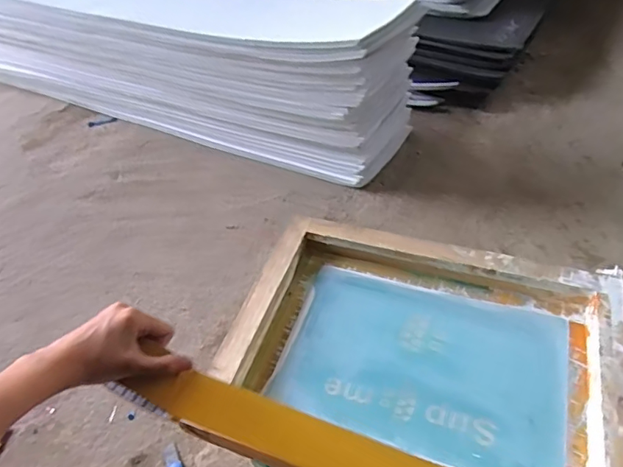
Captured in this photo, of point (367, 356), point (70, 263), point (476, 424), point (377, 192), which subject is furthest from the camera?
point (377, 192)

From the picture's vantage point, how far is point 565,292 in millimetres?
684

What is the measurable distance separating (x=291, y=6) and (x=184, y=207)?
0.55 metres

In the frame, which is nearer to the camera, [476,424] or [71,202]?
[476,424]

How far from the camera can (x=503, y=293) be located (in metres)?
0.71

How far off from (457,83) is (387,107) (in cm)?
30.9

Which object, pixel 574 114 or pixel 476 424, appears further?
pixel 574 114

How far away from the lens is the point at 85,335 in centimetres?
40.8

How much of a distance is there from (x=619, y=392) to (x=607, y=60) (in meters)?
1.24

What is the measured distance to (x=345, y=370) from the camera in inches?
24.81

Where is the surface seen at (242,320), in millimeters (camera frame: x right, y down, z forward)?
(-93, 116, 653)

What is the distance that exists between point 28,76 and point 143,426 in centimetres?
127.2

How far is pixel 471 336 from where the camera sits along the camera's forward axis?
2.166 ft

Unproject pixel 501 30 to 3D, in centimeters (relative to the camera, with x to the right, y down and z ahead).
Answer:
(51.3, -54.9, 139.8)

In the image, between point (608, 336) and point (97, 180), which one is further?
point (97, 180)

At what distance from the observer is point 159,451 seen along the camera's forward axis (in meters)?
0.70

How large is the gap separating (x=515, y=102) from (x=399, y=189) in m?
0.49

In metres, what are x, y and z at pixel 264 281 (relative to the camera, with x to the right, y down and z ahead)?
(-0.067, 0.067, 0.694)

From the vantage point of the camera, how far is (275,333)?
26.65 inches

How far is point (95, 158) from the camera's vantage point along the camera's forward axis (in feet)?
4.04

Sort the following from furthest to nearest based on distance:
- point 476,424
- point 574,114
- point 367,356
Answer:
point 574,114
point 367,356
point 476,424

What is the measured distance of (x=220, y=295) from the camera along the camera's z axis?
0.90m

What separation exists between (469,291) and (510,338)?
0.287ft
